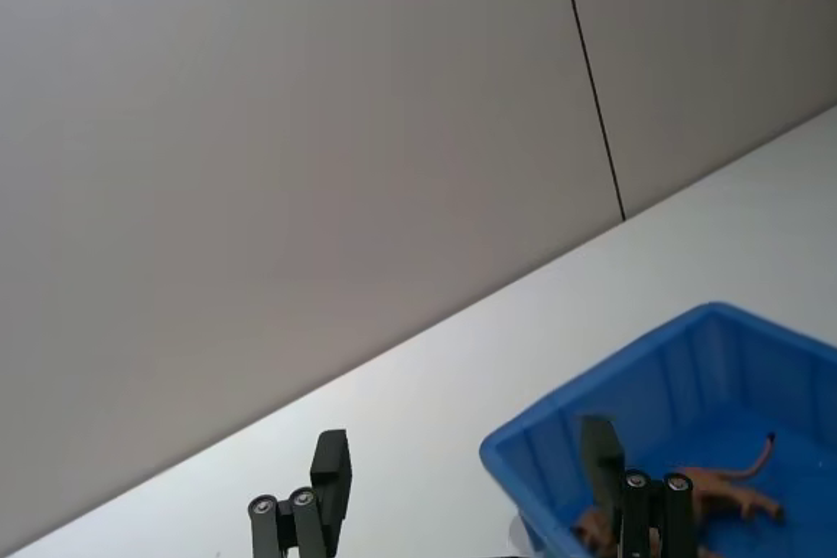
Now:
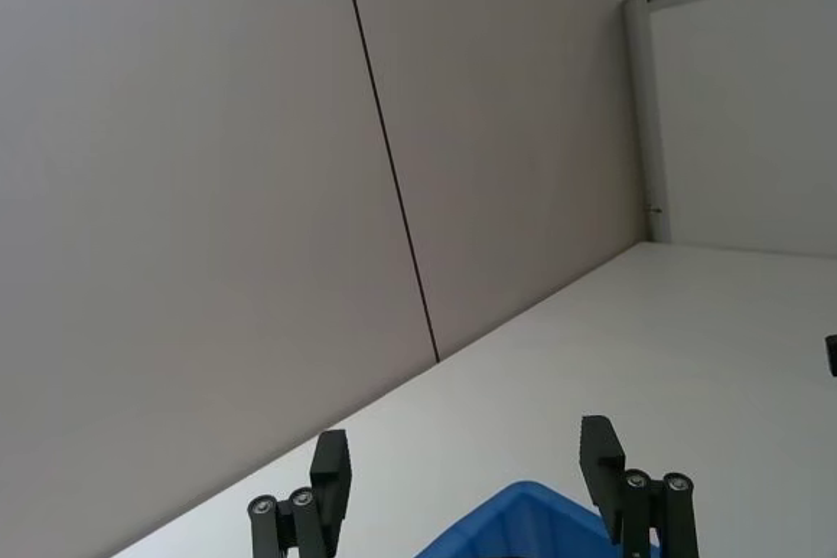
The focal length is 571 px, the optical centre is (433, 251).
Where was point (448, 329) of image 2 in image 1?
[635, 187]
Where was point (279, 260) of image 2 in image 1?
[473, 119]
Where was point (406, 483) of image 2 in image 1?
[595, 317]
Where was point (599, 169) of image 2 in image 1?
[820, 3]
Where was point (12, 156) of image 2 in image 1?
[258, 37]
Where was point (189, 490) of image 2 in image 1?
[408, 318]
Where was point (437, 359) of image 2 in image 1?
[622, 218]
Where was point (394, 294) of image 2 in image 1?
[581, 151]
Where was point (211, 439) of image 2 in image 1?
[423, 277]
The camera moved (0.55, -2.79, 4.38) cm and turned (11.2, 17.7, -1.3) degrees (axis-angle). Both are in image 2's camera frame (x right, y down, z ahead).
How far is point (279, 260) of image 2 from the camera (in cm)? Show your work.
Match in image 1: (473, 119)
Lens distortion: small
Corrected for the turn = (473, 119) rotated by (-11.2, -17.7, 1.3) degrees = (296, 231)
Parallax in y = 231 - 260 = -29 px
Pixels from centre = 231 - 251 = -20 px
Depth = (focal length * move down - pixels from centre * move ahead) / parallax = (571 * (-2.79) - (-20) * 4.38) / (-29) = (-1593.09 - (-87.6)) / (-29) = -1505.49 / (-29) = 51.9 cm
